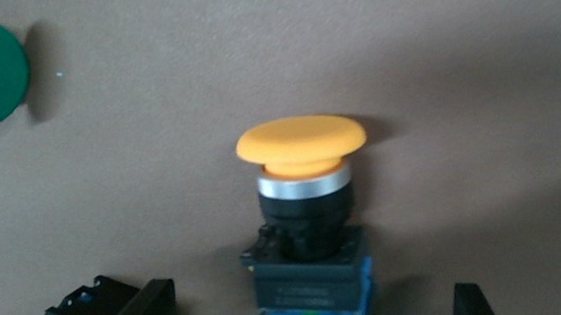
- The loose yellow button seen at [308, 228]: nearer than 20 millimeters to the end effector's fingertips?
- no
